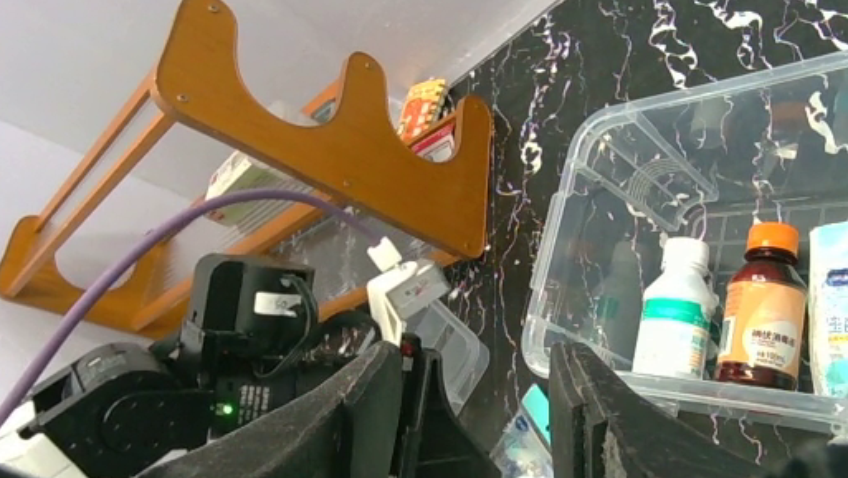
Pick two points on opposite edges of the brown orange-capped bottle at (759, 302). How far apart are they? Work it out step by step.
True size ~ 4.2 cm
Edges: (726, 298), (805, 309)
Size in pixels = sqrt((805 - 726)**2 + (309 - 298)**2) = 80 px
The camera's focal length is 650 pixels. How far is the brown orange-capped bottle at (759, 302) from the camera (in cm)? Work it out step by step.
Depth = focal length * true size / size in pixels = 650 * 4.2 / 80 = 34.1 cm
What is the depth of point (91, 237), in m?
0.840
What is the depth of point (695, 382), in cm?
29.7
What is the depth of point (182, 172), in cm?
93.3
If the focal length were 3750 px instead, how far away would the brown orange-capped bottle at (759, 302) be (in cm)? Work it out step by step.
Depth = focal length * true size / size in pixels = 3750 * 4.2 / 80 = 196.9 cm
